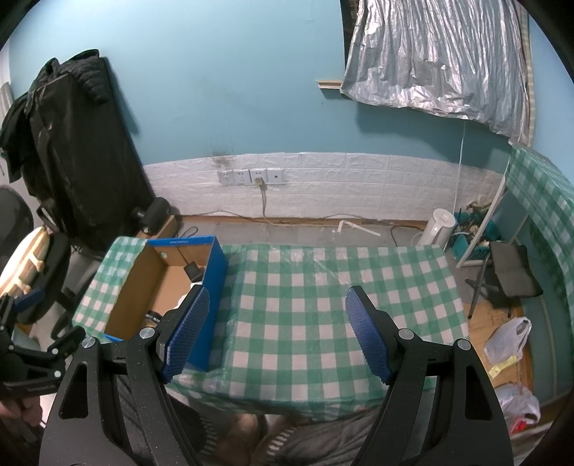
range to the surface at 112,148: 83.8 cm
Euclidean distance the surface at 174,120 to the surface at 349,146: 81.1 cm
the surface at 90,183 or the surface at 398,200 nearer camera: The surface at 90,183
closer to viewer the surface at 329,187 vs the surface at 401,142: The surface at 401,142
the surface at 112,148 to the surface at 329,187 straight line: 113.0 cm
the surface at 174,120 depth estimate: 87.2 cm
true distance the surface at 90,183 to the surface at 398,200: 152.0 cm
